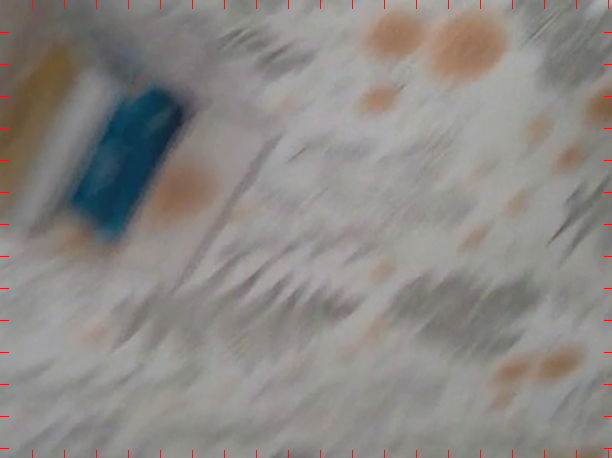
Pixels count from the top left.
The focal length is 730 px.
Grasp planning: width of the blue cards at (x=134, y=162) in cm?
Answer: 2.9 centimetres.
